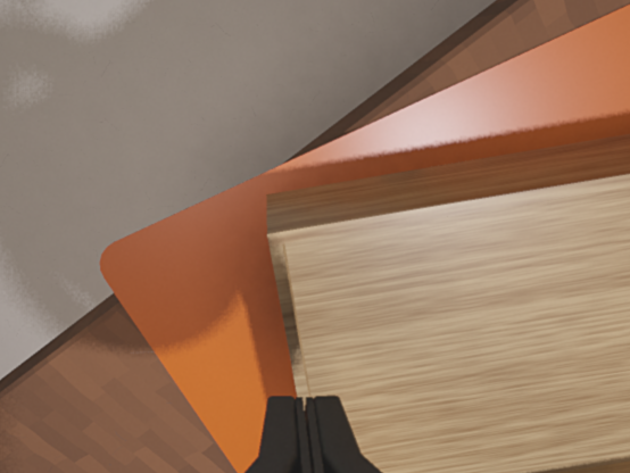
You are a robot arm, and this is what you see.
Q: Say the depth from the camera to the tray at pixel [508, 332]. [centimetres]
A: About 18.9 centimetres.
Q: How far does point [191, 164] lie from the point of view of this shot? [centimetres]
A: Point [191, 164] sits about 107.4 centimetres away.
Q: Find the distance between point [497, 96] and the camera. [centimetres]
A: I'd estimate 15.5 centimetres.
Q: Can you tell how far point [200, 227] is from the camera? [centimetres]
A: I'd estimate 15.9 centimetres.
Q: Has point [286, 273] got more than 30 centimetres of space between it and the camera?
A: No
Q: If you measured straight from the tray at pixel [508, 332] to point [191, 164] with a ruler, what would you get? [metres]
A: It's about 1.000 metres.
